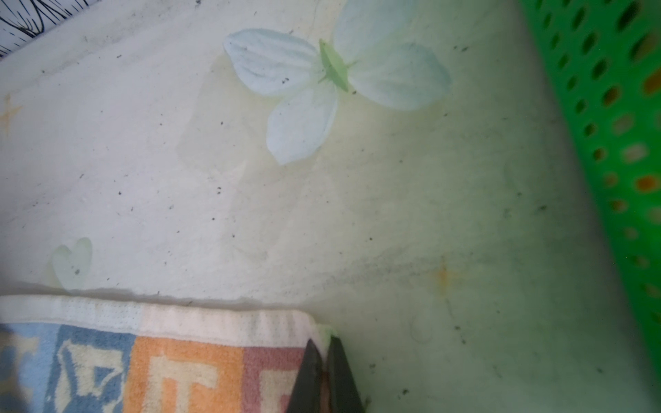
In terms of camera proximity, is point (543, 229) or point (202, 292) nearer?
point (543, 229)

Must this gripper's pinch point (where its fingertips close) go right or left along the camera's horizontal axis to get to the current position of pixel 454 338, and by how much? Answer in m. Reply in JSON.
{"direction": "right", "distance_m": 0.051}

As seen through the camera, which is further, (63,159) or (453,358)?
(63,159)

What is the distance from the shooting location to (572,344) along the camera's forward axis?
0.080 metres

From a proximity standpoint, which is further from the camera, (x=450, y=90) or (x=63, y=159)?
(x=63, y=159)

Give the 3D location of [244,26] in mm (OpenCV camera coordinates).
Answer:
(-45, -102, 131)

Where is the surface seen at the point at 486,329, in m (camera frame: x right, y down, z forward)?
(0.061, 0.039, 0.087)

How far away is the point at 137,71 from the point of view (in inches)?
5.79

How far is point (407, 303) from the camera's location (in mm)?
94

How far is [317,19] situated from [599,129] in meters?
0.123

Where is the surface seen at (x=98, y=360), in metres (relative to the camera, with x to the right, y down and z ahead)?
(-0.124, 0.072, 0.126)

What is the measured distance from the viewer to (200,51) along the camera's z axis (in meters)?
0.136

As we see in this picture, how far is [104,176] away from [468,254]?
20.3cm

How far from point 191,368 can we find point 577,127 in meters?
0.182

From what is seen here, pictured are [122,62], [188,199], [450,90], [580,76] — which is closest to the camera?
[580,76]

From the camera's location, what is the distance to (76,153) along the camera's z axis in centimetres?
15.2

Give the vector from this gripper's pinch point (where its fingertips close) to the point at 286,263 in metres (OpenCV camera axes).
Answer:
(-0.017, -0.031, 0.014)

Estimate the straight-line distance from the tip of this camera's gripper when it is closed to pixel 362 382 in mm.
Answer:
21

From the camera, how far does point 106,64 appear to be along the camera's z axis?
155 millimetres

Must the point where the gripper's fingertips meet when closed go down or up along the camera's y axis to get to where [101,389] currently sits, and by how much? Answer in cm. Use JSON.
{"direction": "down", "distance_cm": 3.4}

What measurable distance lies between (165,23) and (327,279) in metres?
0.179

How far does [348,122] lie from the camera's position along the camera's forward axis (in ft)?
0.358

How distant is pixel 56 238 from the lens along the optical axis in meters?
0.147

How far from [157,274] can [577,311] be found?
184 millimetres

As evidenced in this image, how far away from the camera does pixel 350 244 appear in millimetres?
102

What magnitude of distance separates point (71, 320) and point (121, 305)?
0.037 meters

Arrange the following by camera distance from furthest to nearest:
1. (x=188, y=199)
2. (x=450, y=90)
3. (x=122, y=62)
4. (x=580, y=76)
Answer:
(x=122, y=62) > (x=188, y=199) > (x=450, y=90) > (x=580, y=76)
